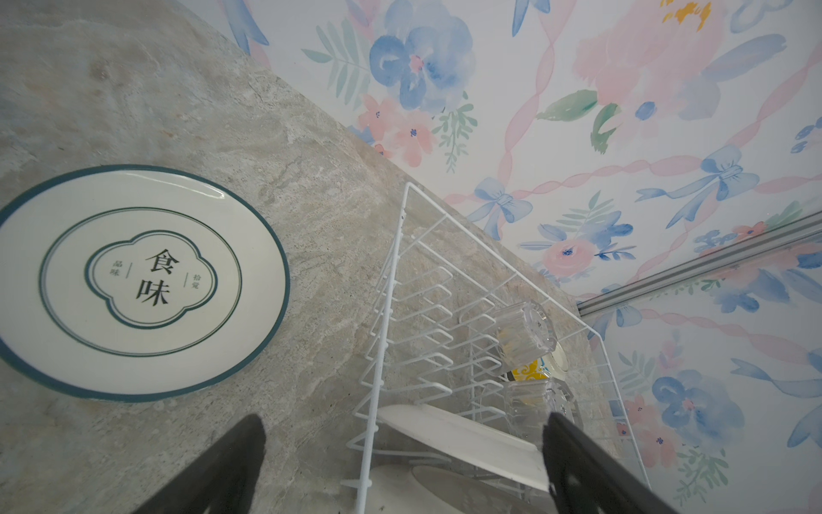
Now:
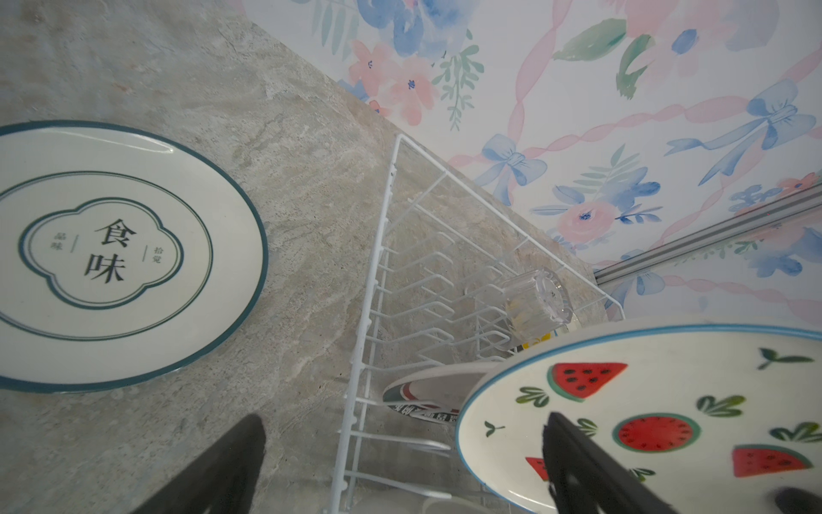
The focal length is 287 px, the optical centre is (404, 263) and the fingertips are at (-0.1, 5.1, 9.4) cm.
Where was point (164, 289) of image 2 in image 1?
[200, 312]
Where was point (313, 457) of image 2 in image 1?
[324, 471]
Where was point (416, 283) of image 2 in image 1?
[418, 312]
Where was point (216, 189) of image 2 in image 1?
[247, 224]
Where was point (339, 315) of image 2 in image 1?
[348, 339]
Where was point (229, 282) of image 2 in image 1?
[255, 307]
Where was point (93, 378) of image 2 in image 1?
[140, 390]
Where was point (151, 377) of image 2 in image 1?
[188, 391]
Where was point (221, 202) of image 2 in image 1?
[250, 236]
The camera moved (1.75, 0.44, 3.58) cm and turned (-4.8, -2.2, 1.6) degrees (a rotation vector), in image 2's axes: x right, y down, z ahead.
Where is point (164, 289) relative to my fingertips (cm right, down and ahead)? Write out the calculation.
Match in image 1: (200, 312)
Lens distortion: small
Corrected for the turn = (200, 312) rotated by (4.8, 2.2, -1.6) degrees = (219, 292)
Shift in x = 219 − 164 = 55 px
Pixels from centre = 219 − 404 = -185 px
Depth = (focal length × move right − pixels from centre × move ahead) ÷ shift = (287 × 1.75 − (-185) × 3.58) ÷ 55 = (502.25 − (-662.3)) ÷ 55 = 1164.55 ÷ 55 = 21.2 cm
Right of the camera ≈ -17.8 cm
Down from the camera ≈ 1.7 cm
From the fingertips = (right, down, depth) − fingertips = (-17.8, 1.7, 21.2) − (-0.1, 5.1, 9.4) = (-17.7, -3.4, 11.8) cm
Between the fingers? no
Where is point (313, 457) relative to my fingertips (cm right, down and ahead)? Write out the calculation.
Match in image 1: (324, 471)
Lens distortion: small
Corrected for the turn = (324, 471) rotated by (4.8, 2.2, -1.6) degrees = (345, 437)
Shift in x = 345 − 313 = 32 px
Pixels from centre = 345 − 404 = -59 px
Depth = (focal length × move right − pixels from centre × move ahead) ÷ shift = (287 × 1.75 − (-59) × 3.58) ÷ 32 = (502.25 − (-211.22)) ÷ 32 = 713.47 ÷ 32 = 22.3 cm
Right of the camera ≈ -7.1 cm
Down from the camera ≈ 14.1 cm
From the fingertips = (right, down, depth) − fingertips = (-7.1, 14.1, 22.3) − (-0.1, 5.1, 9.4) = (-7.0, 9.0, 12.9) cm
Between the fingers? no
